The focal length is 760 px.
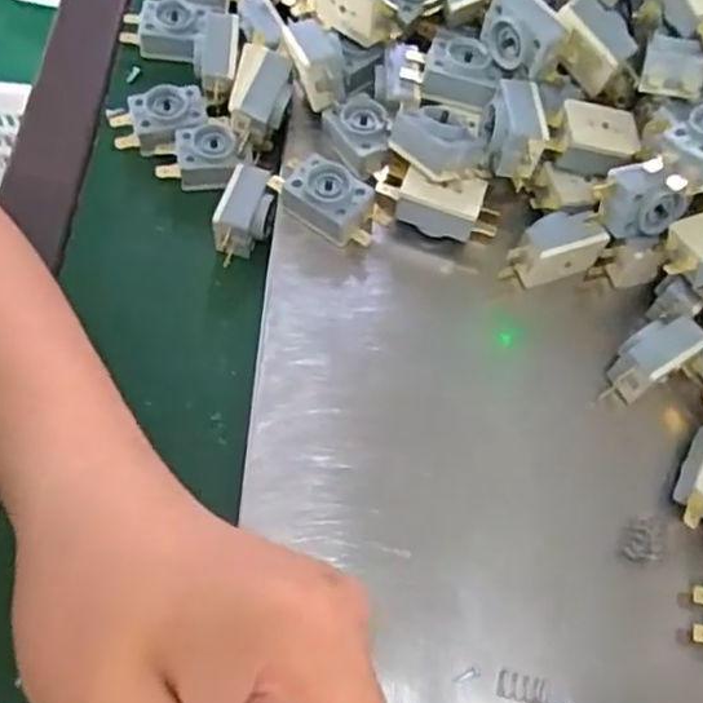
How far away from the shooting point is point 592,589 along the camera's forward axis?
0.981 ft

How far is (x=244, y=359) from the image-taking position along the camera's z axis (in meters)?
0.351

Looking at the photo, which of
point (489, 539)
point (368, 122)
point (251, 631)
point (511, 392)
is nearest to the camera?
point (251, 631)

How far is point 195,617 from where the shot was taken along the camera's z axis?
0.172 meters

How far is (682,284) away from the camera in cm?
33.1

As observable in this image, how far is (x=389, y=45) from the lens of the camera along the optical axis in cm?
38.3

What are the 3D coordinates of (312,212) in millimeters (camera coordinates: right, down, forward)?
(-18, -64, 353)

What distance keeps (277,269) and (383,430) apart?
0.093m

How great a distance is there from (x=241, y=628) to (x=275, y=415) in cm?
15.2

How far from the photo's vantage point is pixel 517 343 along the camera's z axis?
349mm

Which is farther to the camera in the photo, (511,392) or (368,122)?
(368,122)

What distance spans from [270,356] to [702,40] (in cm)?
23.3

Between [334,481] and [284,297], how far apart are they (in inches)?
3.58

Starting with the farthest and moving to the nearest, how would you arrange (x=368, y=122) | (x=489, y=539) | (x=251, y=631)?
1. (x=368, y=122)
2. (x=489, y=539)
3. (x=251, y=631)

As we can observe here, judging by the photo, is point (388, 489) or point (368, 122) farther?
point (368, 122)

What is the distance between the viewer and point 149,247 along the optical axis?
38.6cm

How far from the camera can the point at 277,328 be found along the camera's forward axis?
0.341 metres

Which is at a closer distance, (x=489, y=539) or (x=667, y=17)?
(x=489, y=539)

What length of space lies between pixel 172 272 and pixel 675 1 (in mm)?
266

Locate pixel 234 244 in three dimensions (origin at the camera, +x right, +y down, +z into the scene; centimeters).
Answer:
(-5.6, -5.1, 37.1)

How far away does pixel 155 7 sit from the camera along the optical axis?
43.0 cm

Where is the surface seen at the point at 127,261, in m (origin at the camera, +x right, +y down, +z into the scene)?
(-0.112, -0.045, 0.385)

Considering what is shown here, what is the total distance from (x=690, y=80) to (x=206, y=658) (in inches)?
12.03
